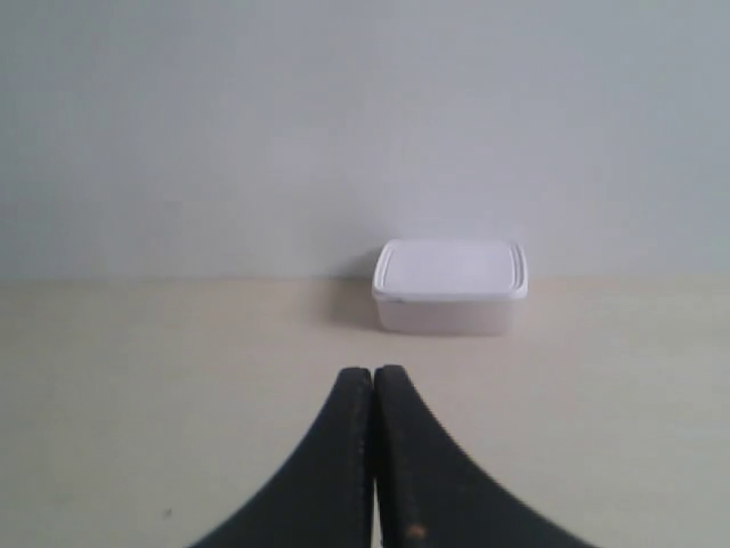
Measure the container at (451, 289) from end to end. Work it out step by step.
Actual size: about 18.5 cm
Edge pixels: (372, 287), (527, 287)
Size in pixels = 527 - 372 = 155 px
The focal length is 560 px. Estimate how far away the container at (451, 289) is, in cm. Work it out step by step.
Distance from the camera = focal length * actual size / size in pixels = 560 * 18.5 / 155 = 66.8 cm
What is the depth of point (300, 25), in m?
0.656
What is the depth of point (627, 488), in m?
0.502
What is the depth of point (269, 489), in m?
0.074
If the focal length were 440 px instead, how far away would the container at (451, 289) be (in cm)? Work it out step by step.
Distance from the camera = focal length * actual size / size in pixels = 440 * 18.5 / 155 = 52.5 cm
